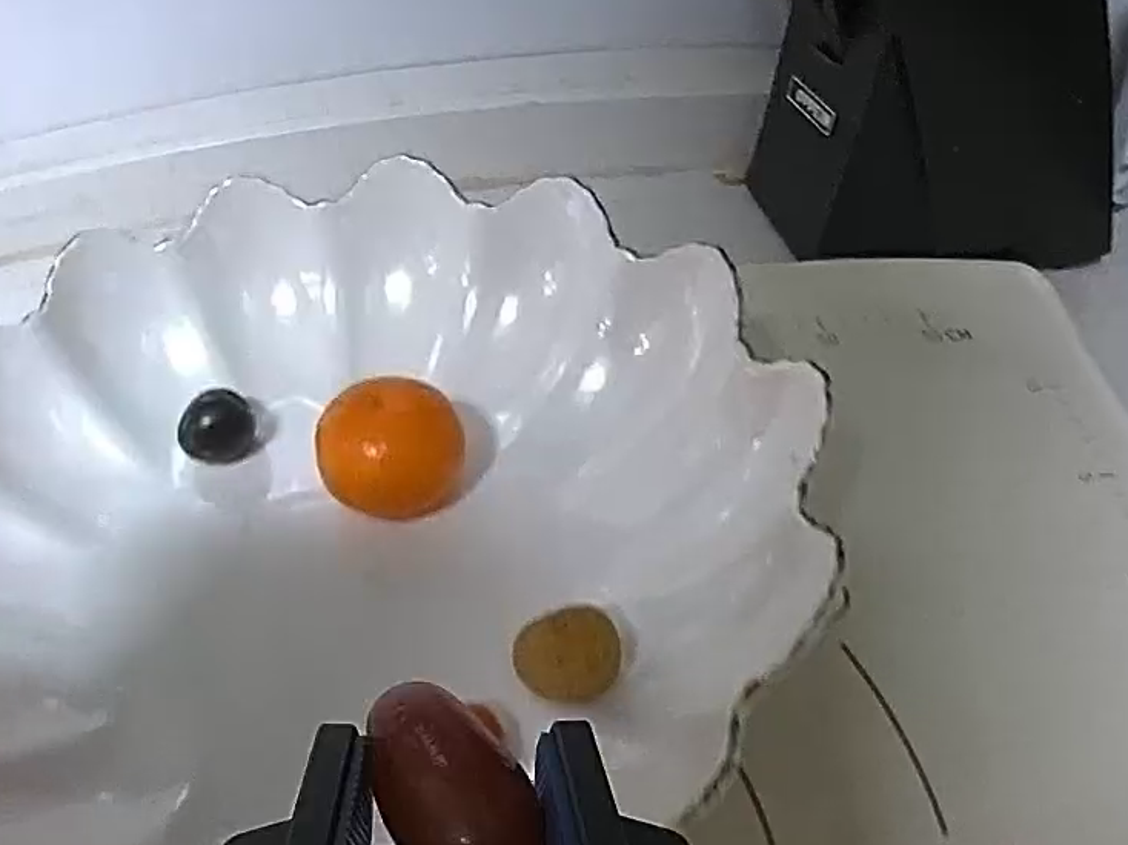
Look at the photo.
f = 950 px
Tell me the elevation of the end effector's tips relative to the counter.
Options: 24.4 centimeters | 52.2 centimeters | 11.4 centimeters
11.4 centimeters
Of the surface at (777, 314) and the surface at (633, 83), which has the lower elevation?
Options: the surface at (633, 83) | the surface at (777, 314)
the surface at (777, 314)
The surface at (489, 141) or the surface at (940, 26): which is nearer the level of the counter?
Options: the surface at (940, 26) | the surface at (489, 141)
the surface at (489, 141)
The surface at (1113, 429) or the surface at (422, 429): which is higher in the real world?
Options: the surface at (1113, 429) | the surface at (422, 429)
the surface at (422, 429)
